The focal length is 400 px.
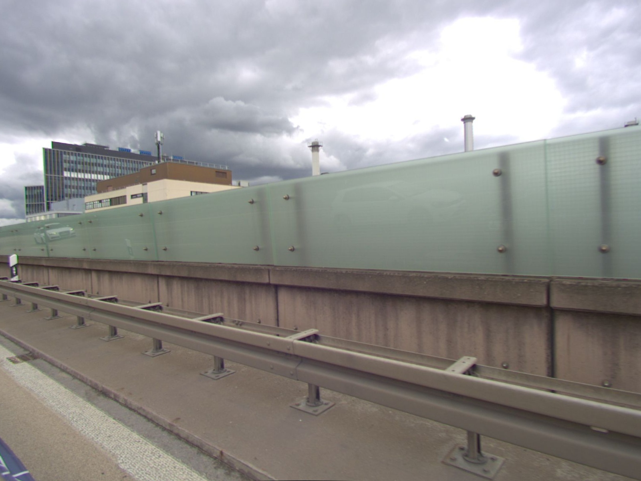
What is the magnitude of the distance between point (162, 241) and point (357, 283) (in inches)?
168

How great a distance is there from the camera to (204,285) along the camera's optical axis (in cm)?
598

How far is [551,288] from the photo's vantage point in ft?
9.84

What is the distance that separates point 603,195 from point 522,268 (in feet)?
2.43

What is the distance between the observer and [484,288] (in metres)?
3.28

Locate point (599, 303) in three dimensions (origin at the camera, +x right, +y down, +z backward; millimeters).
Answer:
(1894, 416, -2796)

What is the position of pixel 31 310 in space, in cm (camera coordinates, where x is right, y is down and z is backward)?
(-619, 146, -832)

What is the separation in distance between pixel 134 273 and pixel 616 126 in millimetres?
7324

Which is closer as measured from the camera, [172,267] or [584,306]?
[584,306]

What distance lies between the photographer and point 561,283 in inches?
117

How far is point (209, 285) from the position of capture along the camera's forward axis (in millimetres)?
5859

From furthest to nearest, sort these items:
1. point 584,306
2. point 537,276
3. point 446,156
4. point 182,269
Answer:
point 182,269 → point 446,156 → point 537,276 → point 584,306

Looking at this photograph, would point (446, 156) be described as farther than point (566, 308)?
Yes

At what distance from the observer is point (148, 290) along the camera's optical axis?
7.11 m

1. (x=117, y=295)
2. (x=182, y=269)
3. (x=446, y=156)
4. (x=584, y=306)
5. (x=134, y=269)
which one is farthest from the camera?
(x=117, y=295)

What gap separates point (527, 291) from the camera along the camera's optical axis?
3090mm

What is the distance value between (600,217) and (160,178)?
271ft

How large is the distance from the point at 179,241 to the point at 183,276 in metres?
0.60

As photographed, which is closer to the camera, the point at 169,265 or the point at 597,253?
the point at 597,253

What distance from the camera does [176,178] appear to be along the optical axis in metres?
77.5

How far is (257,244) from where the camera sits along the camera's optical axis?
525cm

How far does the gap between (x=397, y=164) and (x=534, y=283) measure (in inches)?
60.2

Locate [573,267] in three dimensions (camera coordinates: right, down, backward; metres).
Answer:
(1.88, 0.19, -3.05)
